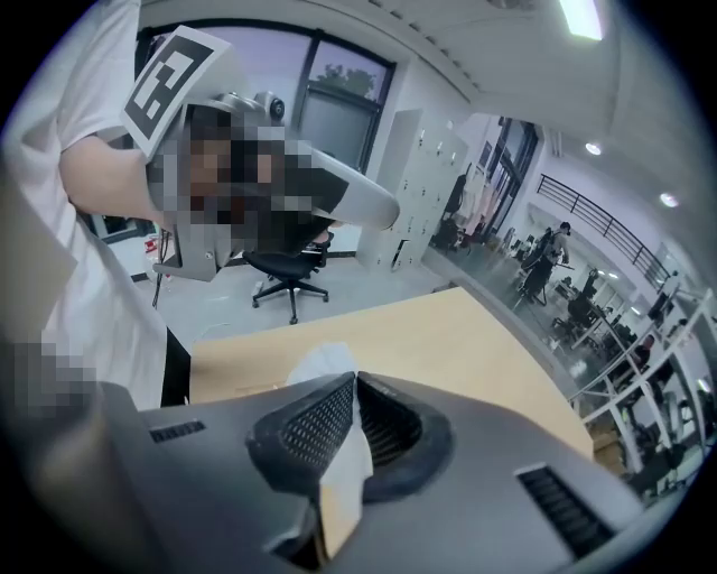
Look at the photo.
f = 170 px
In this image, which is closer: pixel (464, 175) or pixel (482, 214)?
pixel (464, 175)
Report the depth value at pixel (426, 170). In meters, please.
1.46 m
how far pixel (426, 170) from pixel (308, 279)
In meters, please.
1.66 m
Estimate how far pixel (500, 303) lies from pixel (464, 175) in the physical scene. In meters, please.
1.89 m
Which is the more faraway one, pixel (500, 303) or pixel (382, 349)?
pixel (500, 303)
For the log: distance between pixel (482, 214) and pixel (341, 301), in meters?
2.88 m
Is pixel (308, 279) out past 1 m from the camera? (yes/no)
yes
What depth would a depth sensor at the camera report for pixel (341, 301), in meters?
1.64 m
